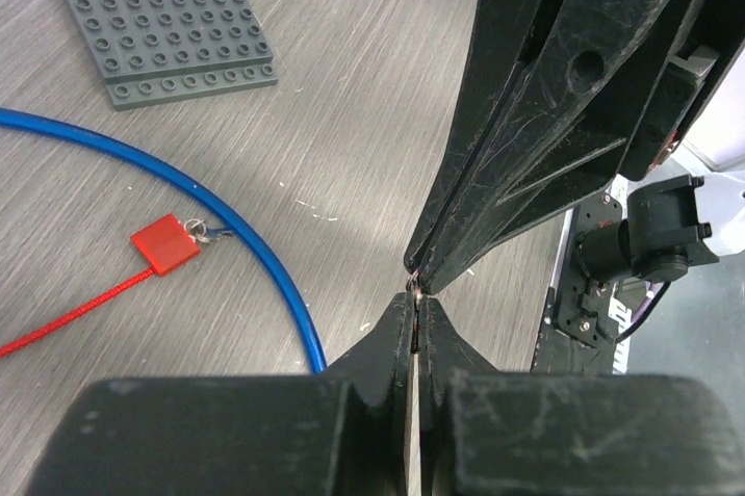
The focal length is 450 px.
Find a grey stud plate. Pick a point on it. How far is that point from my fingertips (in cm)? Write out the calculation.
Where the fingertips would meet: pixel (411, 303), depth ≈ 14.9 cm
Grey stud plate: pixel (144, 93), depth ≈ 33.0 cm
Ahead = object depth - fingertip depth = 33.0 - 14.9 = 18.1 cm
Right of the fingertips ≈ -20.2 cm
Down from the fingertips ≈ -13.3 cm
Total distance = √(ahead² + right² + down²) = √(18.1² + (-20.2)² + (-13.3)²) = 30.2 cm
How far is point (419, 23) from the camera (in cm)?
50.5
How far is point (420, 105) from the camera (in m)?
0.472
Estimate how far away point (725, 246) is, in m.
0.381
